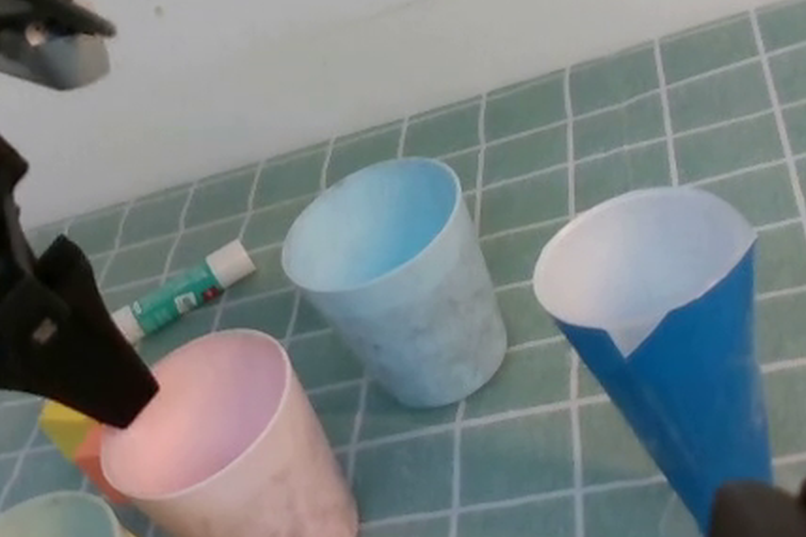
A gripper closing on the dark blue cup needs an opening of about 5.0 cm.
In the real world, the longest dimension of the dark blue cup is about 8.9 cm.
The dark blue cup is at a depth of 30.0 cm.
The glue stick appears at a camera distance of 63.4 cm.
